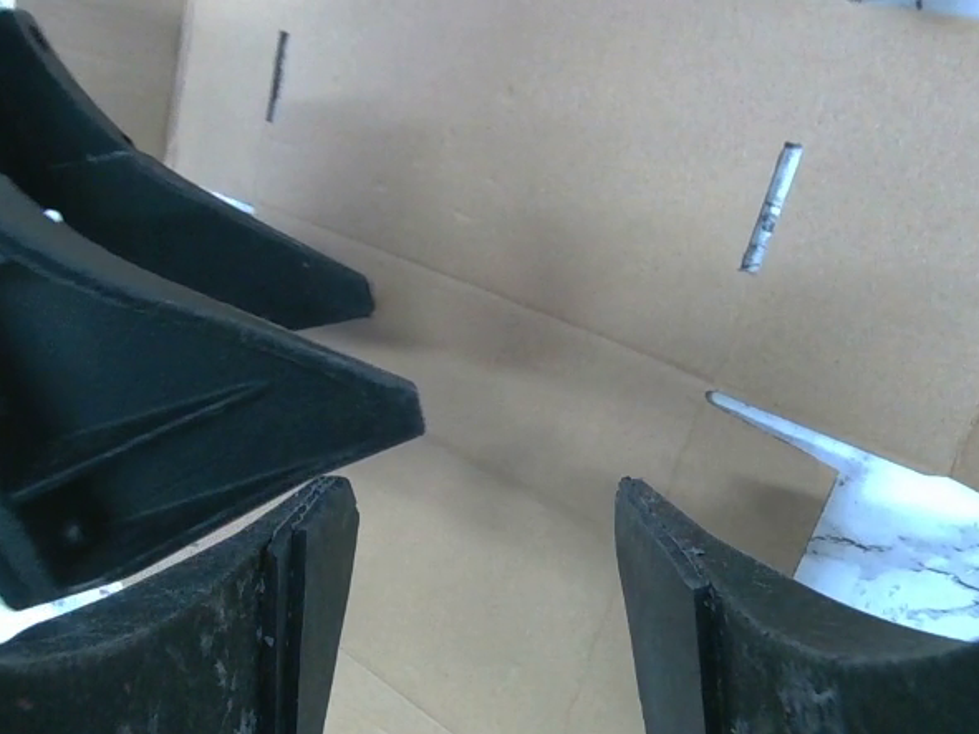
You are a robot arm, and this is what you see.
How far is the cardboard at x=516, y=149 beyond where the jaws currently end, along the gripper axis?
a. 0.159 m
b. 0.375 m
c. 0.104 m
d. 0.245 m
c
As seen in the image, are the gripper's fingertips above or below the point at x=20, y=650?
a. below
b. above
b
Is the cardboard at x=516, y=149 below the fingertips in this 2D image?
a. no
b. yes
a
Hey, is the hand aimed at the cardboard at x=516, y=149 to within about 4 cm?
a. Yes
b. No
a
